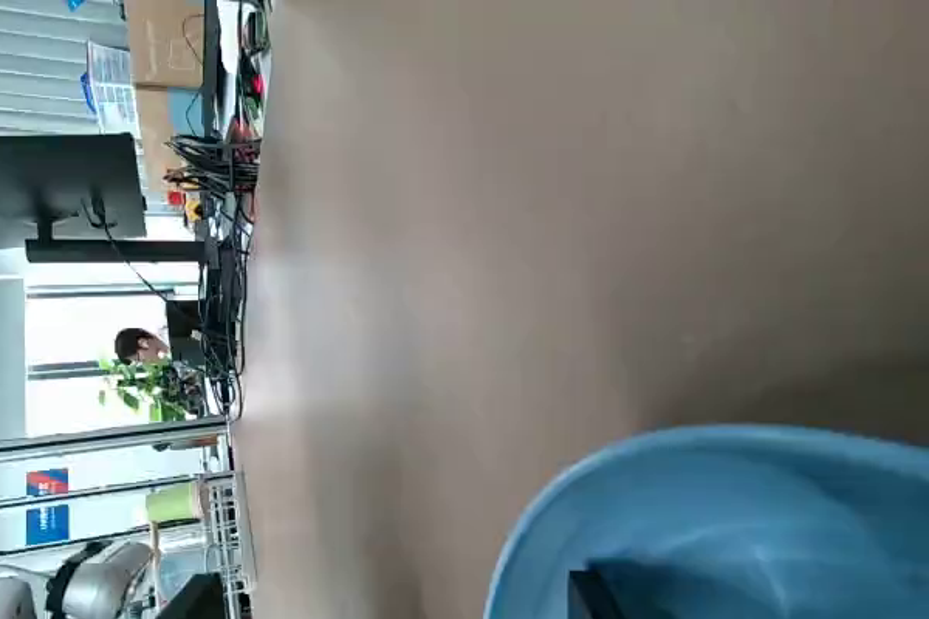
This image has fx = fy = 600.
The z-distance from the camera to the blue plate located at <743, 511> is 11cm.
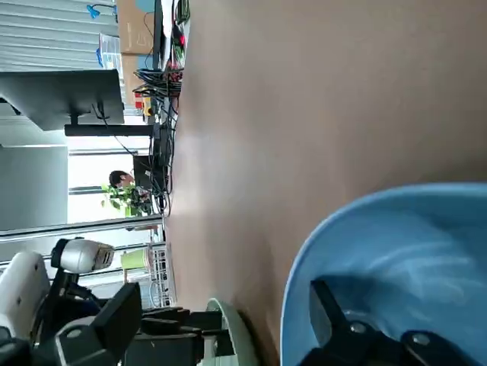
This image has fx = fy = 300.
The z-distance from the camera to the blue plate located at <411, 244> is 11cm.
